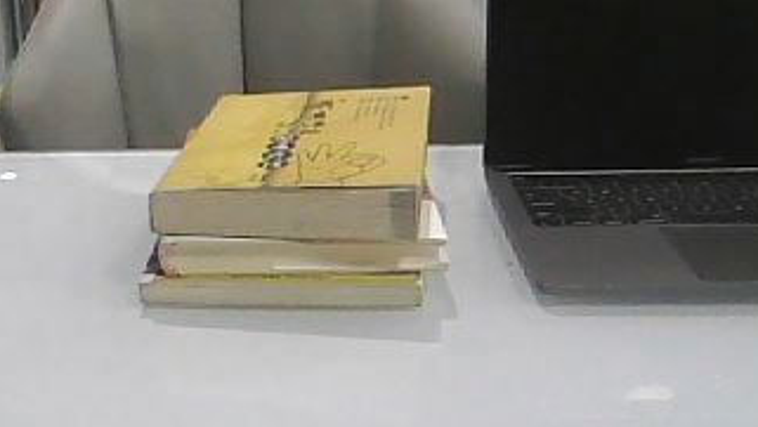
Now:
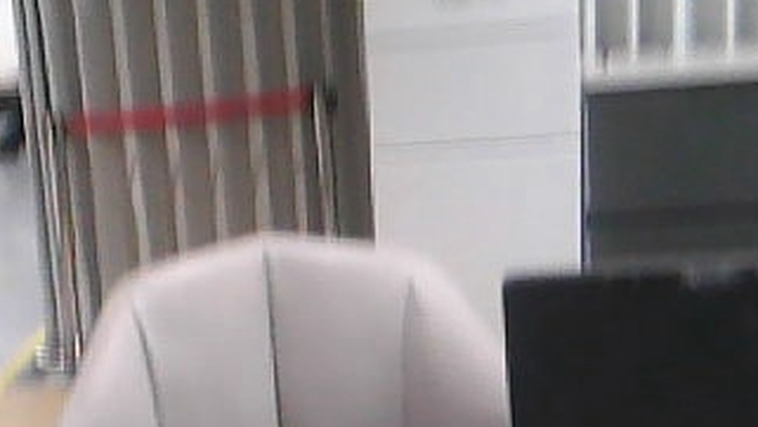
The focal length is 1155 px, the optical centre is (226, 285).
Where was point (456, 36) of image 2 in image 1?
out of view
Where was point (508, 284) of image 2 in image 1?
out of view
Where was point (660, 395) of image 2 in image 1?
[645, 1]
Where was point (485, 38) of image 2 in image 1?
out of view
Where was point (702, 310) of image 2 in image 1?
out of view
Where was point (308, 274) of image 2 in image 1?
out of view
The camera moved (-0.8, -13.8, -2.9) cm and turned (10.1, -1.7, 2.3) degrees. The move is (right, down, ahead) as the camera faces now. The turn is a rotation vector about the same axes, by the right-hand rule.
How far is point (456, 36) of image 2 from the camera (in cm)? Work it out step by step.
Match in image 1: out of view, so can't triangulate
Estimated depth ≈ 329.2 cm
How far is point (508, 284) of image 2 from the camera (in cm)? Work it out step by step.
Match in image 1: out of view, so can't triangulate
Estimated depth ≈ 81.6 cm
